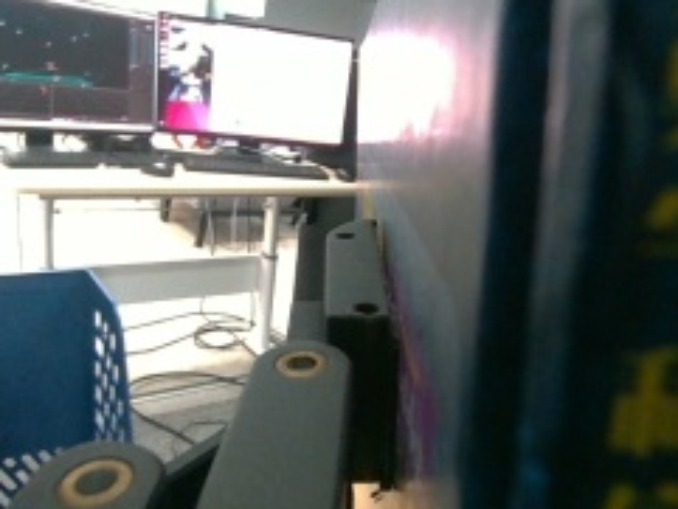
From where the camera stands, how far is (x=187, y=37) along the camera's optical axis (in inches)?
75.28

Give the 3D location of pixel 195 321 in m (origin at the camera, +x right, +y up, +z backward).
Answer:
(-0.589, -0.281, -2.541)

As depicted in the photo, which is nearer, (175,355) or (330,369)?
(330,369)

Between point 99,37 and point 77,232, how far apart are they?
0.82m

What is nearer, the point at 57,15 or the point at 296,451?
the point at 296,451

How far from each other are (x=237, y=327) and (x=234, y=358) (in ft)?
0.86

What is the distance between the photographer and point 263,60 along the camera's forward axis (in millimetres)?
1974

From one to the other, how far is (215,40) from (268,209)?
22.73 inches

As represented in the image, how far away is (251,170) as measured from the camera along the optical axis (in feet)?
6.03

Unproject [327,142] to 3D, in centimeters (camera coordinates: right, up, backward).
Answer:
(-3.5, 37.7, -208.2)

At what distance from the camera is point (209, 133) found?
6.553 feet

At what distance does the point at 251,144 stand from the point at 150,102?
0.33 metres

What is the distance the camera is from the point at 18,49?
1.62 metres

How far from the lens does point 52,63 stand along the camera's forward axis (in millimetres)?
1683

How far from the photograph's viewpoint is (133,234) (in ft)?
7.62

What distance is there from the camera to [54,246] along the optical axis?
195.4cm

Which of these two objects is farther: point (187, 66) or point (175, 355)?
point (175, 355)
